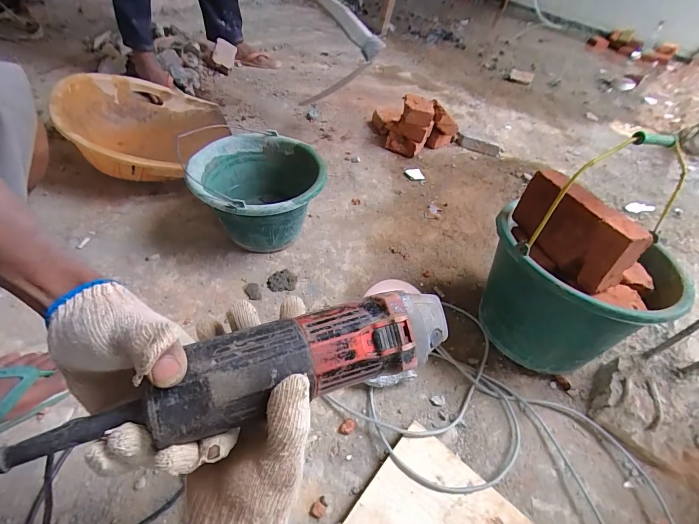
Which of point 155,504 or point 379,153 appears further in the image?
point 379,153

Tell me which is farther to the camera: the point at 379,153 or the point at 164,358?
the point at 379,153

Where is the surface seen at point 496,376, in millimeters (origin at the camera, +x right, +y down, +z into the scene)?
(266, 206, 644)

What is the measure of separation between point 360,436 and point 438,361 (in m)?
0.199

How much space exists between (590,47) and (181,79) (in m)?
1.939

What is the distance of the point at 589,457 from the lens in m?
0.567

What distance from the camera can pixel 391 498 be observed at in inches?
19.19

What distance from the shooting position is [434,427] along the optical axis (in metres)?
0.574

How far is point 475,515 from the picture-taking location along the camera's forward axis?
0.488m

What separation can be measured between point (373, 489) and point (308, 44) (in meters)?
1.511

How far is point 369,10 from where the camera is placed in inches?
53.21

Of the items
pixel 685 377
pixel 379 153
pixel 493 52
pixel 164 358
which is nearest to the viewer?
pixel 164 358

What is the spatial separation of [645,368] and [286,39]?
5.734 feet

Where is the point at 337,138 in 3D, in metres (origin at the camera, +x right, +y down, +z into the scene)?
(-0.037, -0.368, 1.058)

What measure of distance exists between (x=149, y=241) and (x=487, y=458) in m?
0.736

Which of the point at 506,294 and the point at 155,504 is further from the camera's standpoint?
the point at 506,294

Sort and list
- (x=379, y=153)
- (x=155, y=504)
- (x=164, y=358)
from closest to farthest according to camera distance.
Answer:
(x=164, y=358)
(x=155, y=504)
(x=379, y=153)

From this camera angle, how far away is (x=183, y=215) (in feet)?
2.607

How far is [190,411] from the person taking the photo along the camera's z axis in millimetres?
212

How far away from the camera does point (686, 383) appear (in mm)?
573

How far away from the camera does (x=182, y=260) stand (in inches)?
27.95

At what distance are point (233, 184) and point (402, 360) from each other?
24.77 inches

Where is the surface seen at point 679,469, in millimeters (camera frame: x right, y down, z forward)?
(498, 314, 540)
